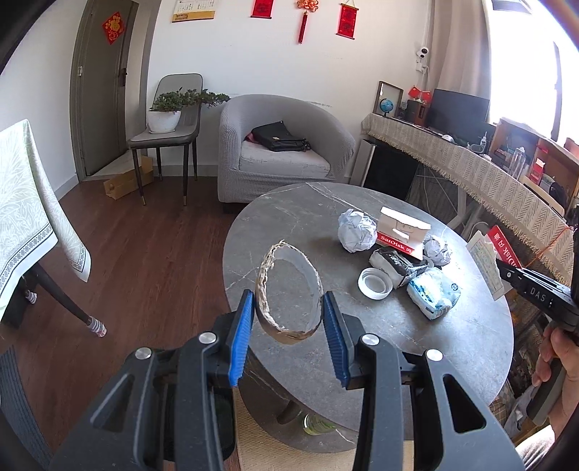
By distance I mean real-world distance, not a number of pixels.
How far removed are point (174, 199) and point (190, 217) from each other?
0.871 feet

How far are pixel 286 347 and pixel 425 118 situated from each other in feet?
6.480

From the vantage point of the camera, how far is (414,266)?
246 millimetres

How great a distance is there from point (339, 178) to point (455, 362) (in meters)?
1.134

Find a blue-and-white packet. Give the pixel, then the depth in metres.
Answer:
(434,291), 0.222 metres

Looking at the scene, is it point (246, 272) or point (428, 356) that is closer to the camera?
point (428, 356)

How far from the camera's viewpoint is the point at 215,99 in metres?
1.147

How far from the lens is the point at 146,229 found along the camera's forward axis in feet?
3.373

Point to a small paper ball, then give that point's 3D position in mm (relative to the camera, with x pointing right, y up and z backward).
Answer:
(437, 249), at (221, -14, -275)

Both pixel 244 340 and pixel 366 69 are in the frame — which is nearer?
pixel 244 340

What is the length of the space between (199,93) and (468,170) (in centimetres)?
155.5

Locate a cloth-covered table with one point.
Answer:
(21, 202)

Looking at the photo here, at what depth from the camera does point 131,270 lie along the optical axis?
800mm

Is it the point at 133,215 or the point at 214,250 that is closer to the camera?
the point at 214,250

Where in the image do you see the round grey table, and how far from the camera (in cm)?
(289, 217), 33.0 cm

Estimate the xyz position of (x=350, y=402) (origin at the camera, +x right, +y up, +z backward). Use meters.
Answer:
(0.049, -0.124, -0.133)

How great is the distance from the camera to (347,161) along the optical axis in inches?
43.34

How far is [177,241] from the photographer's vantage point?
1004 millimetres

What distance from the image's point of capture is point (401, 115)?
4.769ft

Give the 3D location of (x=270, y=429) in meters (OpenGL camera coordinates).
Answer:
(-0.039, -0.429, -0.367)

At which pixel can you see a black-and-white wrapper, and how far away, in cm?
[392, 262], 23.8 cm

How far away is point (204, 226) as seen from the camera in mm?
1133

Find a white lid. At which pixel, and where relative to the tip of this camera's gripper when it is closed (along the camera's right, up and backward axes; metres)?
(375,283), offset (0.104, -0.015, -0.112)
